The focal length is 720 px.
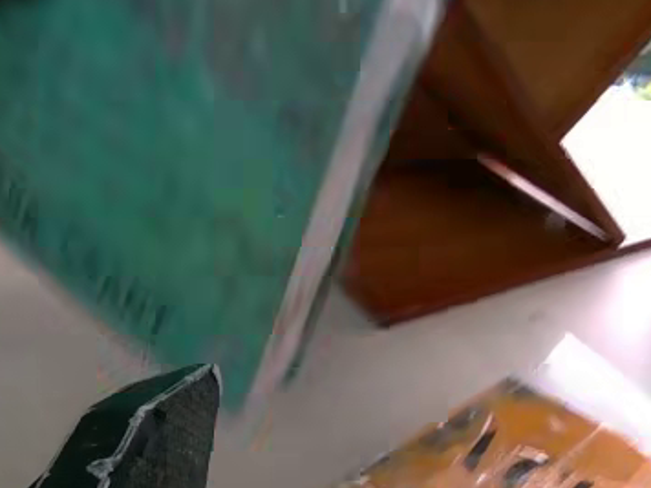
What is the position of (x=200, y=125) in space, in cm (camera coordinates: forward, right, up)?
(22.7, -3.8, 3.6)

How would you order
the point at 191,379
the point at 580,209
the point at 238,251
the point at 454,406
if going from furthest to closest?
the point at 580,209
the point at 454,406
the point at 238,251
the point at 191,379

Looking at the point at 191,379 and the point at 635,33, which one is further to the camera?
the point at 635,33

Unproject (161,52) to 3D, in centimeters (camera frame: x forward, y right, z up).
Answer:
(23.0, -5.0, 5.8)

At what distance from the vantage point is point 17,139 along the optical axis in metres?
0.272

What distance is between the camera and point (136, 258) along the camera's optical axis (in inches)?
9.93

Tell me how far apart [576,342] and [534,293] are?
5.1 centimetres

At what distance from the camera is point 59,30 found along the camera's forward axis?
0.250 metres

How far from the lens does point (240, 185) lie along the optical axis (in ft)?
0.732

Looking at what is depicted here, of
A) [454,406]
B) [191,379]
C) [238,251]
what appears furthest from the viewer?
[454,406]

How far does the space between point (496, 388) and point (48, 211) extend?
19.6cm

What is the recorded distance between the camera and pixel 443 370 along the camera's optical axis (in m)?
0.329

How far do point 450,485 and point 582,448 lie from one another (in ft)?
0.193

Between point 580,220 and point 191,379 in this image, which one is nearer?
point 191,379

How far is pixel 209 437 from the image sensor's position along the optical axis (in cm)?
9.9

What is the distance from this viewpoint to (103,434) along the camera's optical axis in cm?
7.6

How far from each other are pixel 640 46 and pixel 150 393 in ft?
1.185

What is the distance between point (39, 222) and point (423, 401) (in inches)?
6.65

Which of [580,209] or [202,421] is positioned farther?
[580,209]

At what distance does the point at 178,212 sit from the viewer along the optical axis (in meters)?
0.238

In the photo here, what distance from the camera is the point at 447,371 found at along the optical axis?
0.327m

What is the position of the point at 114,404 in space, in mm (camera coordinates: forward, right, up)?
(82, -24, -18)
